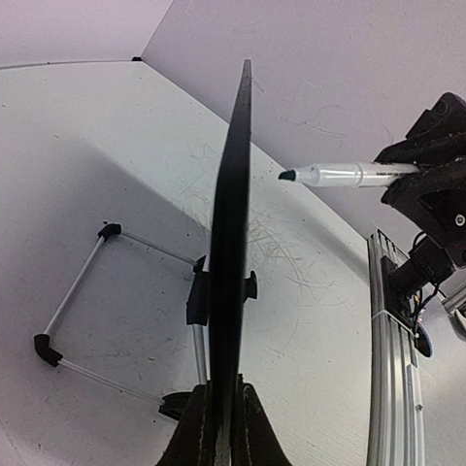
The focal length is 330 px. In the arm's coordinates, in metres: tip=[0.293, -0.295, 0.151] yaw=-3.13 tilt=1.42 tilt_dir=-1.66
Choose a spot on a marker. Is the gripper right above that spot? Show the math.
Marker: at (319, 175)
Where the gripper would land: (108, 464)
Gap right in the picture ≈ 0.004 m
Gap up in the picture ≈ 0.055 m
Picture right, in the arm's axes = (cos(yaw), sin(yaw)) = (cos(-3.13), sin(-3.13)) = (-1.000, -0.012)
Picture up, in the arm's axes = (-sin(yaw), cos(yaw)) = (0.012, -1.000)
Move = gap right · picture right + gap up · picture up = 0.004 · (-1.000, -0.012) + 0.055 · (0.012, -1.000) = (-0.003, -0.055) m
Target = tip + move = (0.293, -0.295) + (-0.003, -0.055) = (0.290, -0.350) m
Distance to move = √((-0.003)² + (-0.055)²) = 0.055 m
Lined up (within 0.02 m)? 0.055 ≥ 0.02, so no
